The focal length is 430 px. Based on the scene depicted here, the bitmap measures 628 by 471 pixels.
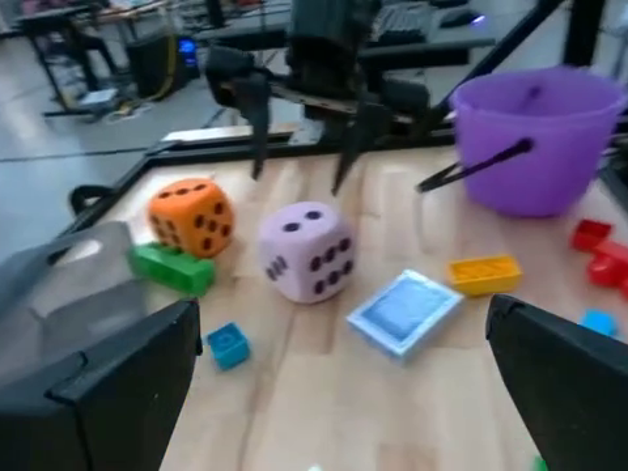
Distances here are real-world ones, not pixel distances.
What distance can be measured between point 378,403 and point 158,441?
28.5cm

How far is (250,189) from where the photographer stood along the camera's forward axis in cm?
68.0

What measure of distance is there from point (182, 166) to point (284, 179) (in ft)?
0.730

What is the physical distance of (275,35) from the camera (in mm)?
1143

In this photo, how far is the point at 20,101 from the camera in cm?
515.3

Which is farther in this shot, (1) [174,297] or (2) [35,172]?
(2) [35,172]

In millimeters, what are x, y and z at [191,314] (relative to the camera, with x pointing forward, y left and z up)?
(99, 29, -19)

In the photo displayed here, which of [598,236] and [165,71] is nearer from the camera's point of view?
[598,236]

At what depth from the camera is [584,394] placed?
75 mm

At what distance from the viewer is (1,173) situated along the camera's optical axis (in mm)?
3402

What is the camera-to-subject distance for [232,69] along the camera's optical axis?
34.1 centimetres

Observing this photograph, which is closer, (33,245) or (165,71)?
(33,245)

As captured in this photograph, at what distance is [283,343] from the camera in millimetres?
405

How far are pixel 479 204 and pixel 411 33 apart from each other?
2.290ft

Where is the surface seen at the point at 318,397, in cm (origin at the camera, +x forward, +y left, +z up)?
(35.2, -0.4, -13.5)

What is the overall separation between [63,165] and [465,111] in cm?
365.8

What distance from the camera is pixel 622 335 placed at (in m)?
0.359

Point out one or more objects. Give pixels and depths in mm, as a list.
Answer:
- yellow brick [487, 274]: 413 mm
- pink die [308, 253]: 404 mm
